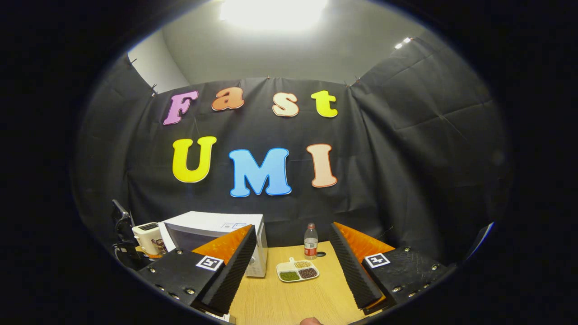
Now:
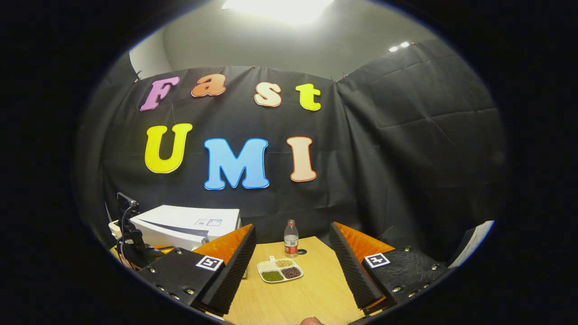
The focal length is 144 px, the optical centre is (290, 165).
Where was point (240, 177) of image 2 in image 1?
[264, 185]
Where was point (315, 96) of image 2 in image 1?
[331, 103]
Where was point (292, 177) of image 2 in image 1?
[313, 183]
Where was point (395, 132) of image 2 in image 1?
[410, 134]
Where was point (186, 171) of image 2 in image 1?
[213, 180]
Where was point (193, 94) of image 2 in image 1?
[214, 107]
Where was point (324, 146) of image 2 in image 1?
[343, 152]
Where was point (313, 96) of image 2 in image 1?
[329, 103]
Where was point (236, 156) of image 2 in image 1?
[259, 165]
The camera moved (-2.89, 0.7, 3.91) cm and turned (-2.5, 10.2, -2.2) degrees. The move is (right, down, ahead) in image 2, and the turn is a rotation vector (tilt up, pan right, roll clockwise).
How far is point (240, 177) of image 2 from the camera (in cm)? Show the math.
Same point in image 1: (264, 185)
Lens distortion: small
Corrected for the turn = (264, 185) rotated by (2.5, -10.2, 2.2) degrees = (236, 178)
Parallax in x = 236 - 240 = -4 px, too small to triangulate
Estimated depth ~ 72.9 cm
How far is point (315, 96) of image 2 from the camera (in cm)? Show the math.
Same point in image 1: (331, 103)
Lens distortion: too large to triangulate
Estimated depth ~ 95.2 cm
